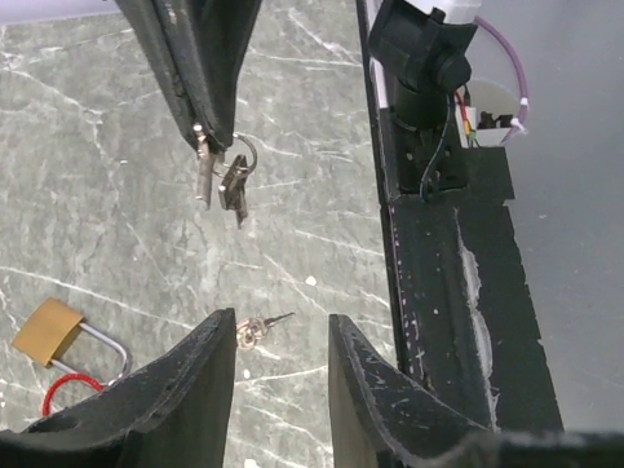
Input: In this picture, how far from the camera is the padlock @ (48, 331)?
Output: 51.5 centimetres
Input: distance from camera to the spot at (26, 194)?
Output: 62.0 centimetres
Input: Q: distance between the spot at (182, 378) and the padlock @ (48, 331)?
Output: 48.1 centimetres
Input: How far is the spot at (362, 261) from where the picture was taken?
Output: 54.2 centimetres
